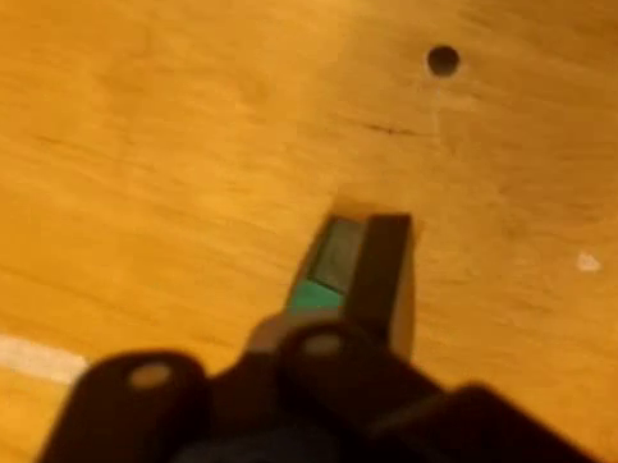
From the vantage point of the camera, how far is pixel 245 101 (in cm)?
27.7

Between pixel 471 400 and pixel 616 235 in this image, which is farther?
pixel 616 235

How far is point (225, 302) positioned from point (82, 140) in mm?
64

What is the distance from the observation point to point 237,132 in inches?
11.07

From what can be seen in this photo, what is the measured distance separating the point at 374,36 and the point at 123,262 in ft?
0.35

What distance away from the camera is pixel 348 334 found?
0.394ft

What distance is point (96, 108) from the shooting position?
0.29 metres

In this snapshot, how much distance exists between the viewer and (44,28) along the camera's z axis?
0.28 m

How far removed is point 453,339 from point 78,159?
12.4cm

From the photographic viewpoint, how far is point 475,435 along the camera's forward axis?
0.09 m

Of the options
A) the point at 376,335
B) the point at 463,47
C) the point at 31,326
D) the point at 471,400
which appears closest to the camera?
the point at 471,400

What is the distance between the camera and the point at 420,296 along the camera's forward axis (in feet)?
0.95

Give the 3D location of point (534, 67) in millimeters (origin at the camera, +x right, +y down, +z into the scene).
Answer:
(62, -46, 254)

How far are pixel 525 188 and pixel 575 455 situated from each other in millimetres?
190

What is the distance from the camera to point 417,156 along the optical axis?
0.894ft

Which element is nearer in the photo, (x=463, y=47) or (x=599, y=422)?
(x=463, y=47)

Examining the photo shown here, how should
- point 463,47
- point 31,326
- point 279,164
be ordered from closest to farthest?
point 463,47 → point 279,164 → point 31,326

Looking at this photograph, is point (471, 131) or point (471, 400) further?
point (471, 131)

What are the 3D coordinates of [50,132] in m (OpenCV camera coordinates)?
(-0.073, -0.029, 0.293)

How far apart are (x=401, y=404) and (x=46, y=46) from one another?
21.2cm

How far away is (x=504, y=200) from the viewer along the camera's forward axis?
0.892 ft

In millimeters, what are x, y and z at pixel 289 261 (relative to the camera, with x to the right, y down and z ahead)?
(-5, 9, 295)

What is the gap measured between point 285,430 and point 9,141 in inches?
8.11
